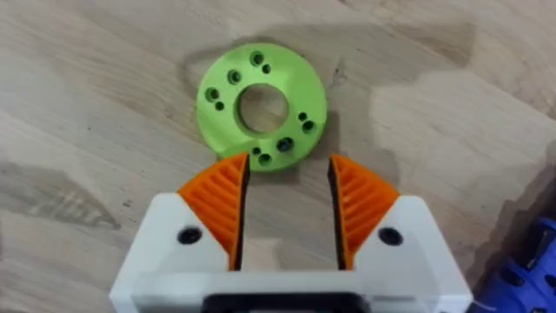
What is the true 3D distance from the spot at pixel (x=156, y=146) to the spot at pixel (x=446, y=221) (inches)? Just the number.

9.4

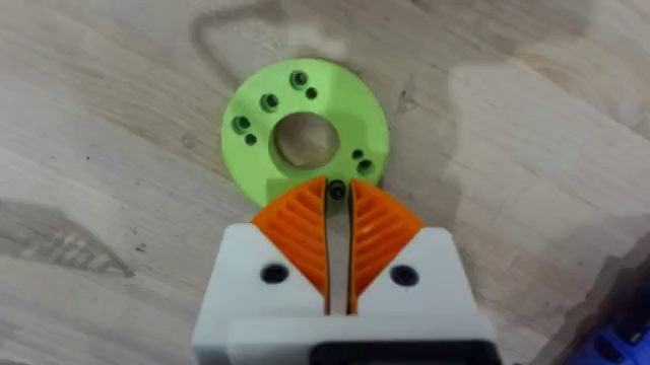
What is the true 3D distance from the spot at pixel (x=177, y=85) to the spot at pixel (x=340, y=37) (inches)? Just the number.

3.7

